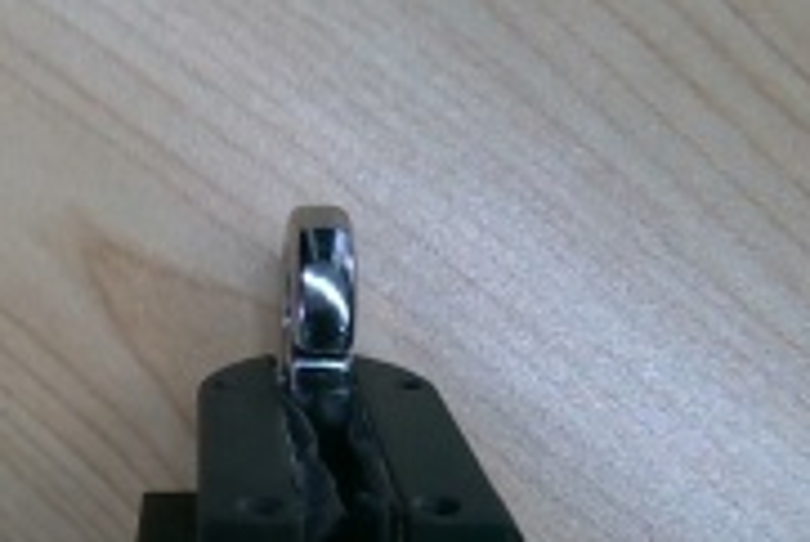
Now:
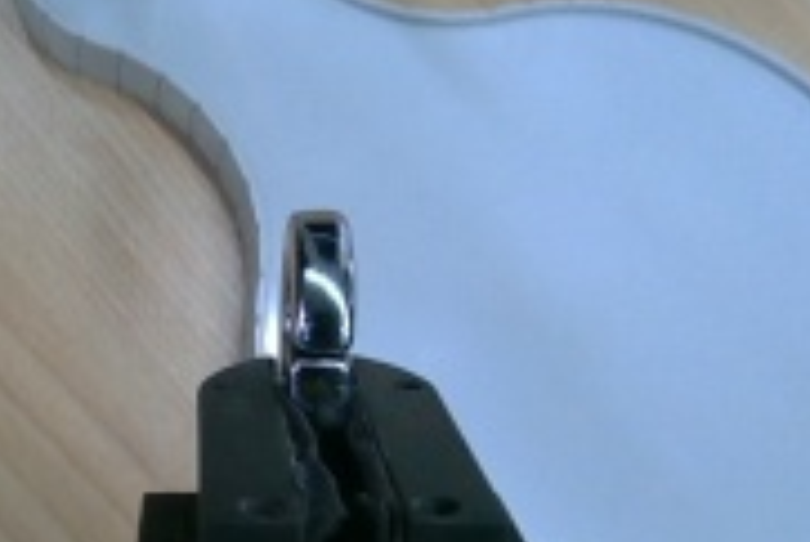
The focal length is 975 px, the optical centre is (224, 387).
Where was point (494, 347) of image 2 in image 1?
out of view
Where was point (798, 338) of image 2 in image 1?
out of view
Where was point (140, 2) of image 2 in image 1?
out of view
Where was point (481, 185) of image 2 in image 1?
out of view
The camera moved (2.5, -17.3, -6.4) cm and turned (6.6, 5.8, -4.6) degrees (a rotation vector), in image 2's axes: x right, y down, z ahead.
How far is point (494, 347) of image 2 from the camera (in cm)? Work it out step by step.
Match in image 1: out of view, so can't triangulate
Depth ≈ 21.2 cm
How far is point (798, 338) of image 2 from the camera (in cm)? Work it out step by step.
Match in image 1: out of view, so can't triangulate
Depth ≈ 22.0 cm
